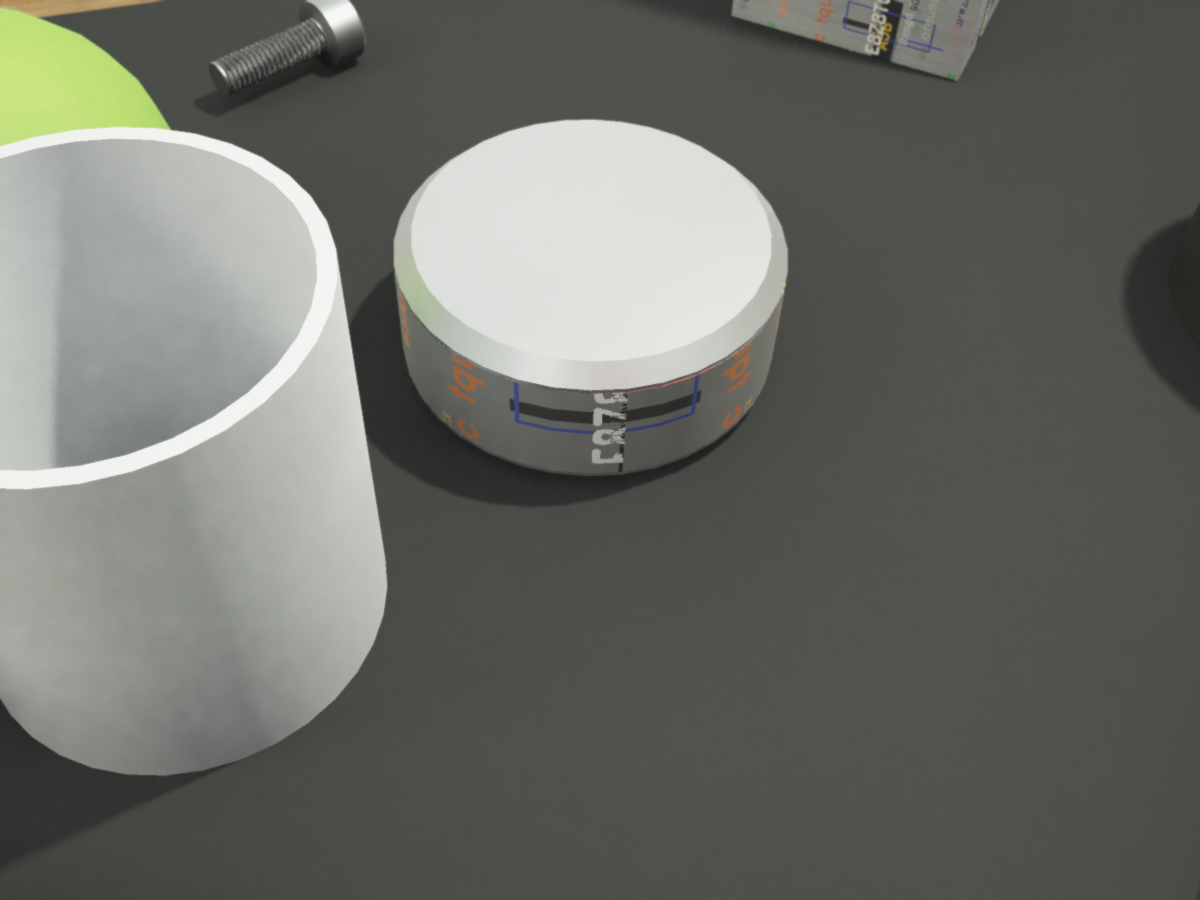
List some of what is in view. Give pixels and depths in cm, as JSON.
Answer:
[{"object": "bolt", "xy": [304, 42], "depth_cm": 37.0}]

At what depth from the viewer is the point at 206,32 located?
0.391 metres

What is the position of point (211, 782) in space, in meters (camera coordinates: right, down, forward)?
(-0.070, 0.060, 0.243)

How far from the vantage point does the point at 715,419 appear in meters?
0.286

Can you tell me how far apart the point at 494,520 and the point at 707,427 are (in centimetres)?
4.9

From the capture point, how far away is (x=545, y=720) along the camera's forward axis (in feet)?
0.830

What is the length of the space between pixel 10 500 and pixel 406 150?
0.200 meters

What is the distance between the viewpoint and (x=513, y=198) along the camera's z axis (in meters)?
0.295

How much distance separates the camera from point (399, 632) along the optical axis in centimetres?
26.4

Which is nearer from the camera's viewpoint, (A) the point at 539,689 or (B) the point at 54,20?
(A) the point at 539,689

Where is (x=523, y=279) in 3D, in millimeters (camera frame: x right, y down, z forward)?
(-16, -35, 278)

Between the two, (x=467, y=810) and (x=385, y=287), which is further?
(x=385, y=287)

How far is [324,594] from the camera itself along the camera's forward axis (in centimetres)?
23.2

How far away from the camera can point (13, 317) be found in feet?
0.798

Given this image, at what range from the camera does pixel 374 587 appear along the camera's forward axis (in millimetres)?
256

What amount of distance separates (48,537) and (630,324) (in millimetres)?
123

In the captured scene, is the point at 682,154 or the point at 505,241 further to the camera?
the point at 682,154

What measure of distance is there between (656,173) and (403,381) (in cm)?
7.4
